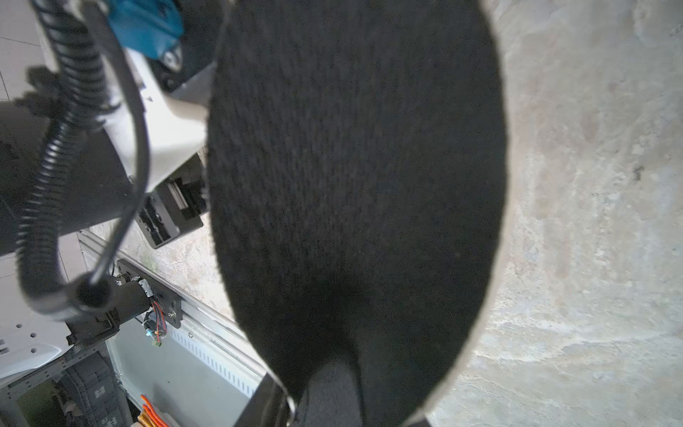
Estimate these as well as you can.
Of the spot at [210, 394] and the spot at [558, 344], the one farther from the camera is the spot at [210, 394].
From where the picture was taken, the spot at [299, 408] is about 61 millimetres away.
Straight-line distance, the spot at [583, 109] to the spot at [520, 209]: 62 millimetres.
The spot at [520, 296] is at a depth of 182 millimetres.
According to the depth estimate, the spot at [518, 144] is 160 millimetres from the camera.
